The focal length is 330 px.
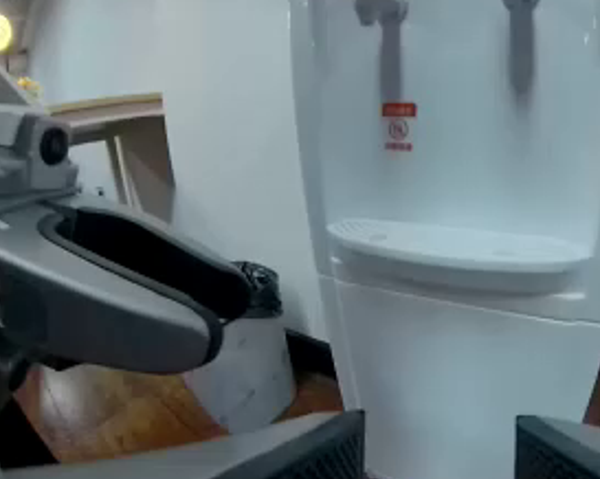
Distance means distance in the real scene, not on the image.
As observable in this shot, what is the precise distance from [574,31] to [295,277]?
627mm

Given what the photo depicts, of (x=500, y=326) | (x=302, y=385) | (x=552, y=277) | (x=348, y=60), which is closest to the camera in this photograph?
(x=552, y=277)

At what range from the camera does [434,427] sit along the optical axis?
12.97 inches

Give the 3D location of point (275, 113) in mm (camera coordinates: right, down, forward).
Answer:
(-50, -220, 600)

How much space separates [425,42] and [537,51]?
9.2 centimetres

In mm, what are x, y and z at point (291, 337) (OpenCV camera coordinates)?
(-27, 218, 764)

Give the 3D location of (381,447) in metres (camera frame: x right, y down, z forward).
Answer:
(0.094, 0.296, 0.419)

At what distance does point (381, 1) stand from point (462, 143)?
5.14 inches

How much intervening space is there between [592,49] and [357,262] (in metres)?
0.262

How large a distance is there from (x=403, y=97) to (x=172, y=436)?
765 mm

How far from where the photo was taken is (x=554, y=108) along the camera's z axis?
0.180 meters

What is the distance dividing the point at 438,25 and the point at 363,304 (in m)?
0.266

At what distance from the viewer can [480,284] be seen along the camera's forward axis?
225 millimetres

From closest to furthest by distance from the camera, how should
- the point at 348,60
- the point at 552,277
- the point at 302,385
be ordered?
1. the point at 552,277
2. the point at 348,60
3. the point at 302,385

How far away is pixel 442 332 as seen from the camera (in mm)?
276

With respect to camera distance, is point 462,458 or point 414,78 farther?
point 462,458

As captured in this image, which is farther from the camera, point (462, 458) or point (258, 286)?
point (258, 286)

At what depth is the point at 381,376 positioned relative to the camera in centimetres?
35.6

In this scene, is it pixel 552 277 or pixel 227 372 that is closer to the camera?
pixel 552 277

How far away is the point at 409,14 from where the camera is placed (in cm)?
24.0

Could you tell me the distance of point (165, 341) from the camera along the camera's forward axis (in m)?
0.113

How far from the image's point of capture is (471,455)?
0.306m

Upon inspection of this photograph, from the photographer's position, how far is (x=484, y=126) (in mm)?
224
